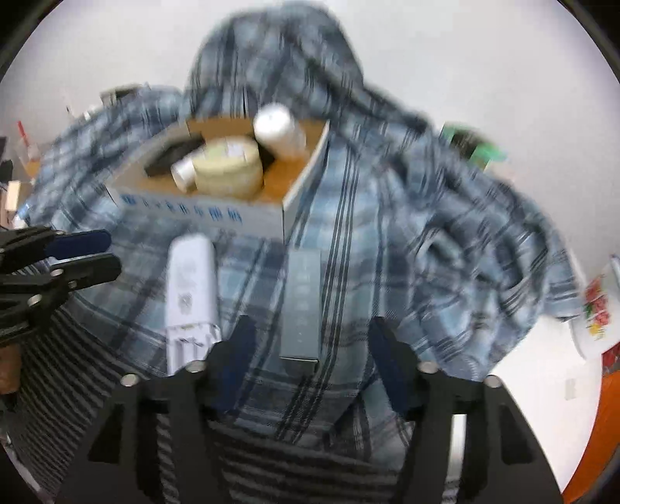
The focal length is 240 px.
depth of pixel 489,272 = 16.4cm
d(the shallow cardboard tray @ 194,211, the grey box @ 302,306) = 14.4cm
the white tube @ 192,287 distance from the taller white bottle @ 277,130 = 15.6cm
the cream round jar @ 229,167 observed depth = 19.8cm
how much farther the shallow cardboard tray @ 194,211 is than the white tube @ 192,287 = 4.2cm
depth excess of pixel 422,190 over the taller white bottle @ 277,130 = 4.9cm
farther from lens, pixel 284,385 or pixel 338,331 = Pixel 338,331
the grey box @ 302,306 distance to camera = 11.9cm
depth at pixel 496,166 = 26.1cm
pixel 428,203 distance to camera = 23.8cm
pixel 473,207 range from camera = 19.5cm
